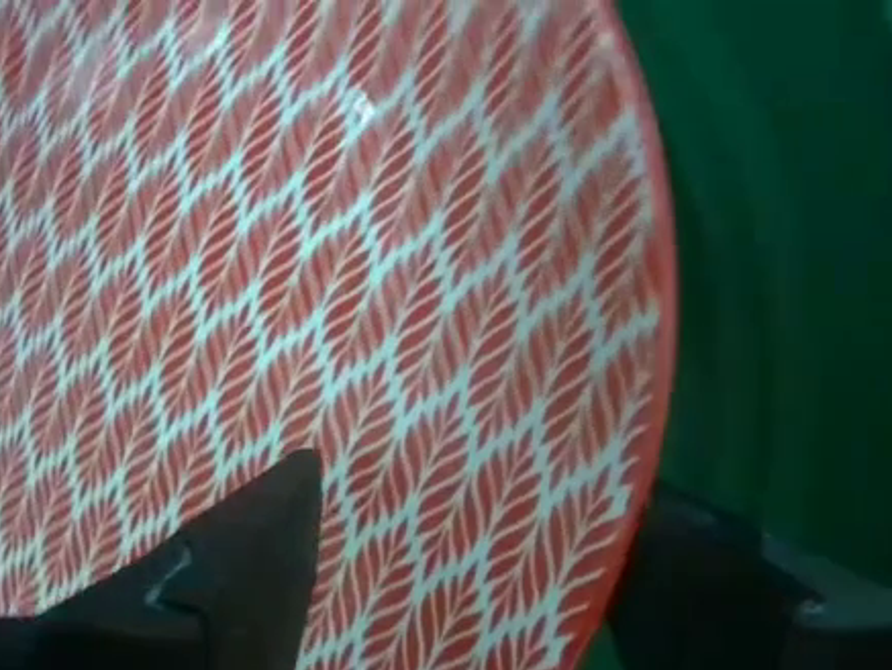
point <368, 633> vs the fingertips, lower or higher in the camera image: lower
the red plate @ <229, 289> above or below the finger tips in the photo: above
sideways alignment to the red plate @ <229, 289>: left 4.2cm
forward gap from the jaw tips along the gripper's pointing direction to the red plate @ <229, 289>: 1.9cm
